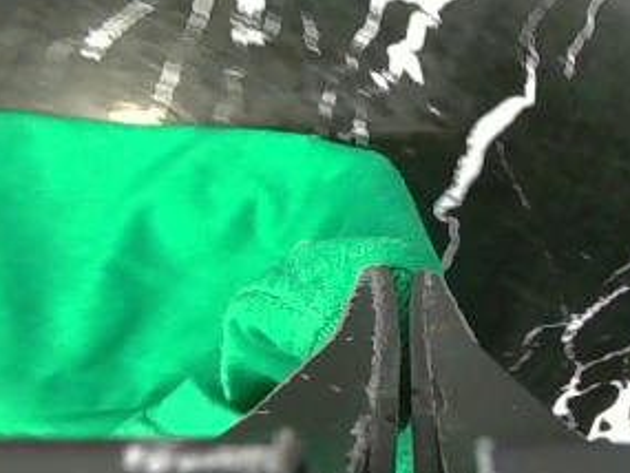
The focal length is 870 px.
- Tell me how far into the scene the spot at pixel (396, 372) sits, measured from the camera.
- 10.2 centimetres
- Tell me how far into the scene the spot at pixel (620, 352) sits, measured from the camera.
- 28.0 centimetres
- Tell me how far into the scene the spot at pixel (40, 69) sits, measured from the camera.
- 31.1 centimetres
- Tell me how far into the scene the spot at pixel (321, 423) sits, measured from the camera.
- 8.6 centimetres
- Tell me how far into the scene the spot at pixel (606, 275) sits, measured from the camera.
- 27.9 centimetres
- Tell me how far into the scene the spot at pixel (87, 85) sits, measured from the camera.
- 30.8 centimetres
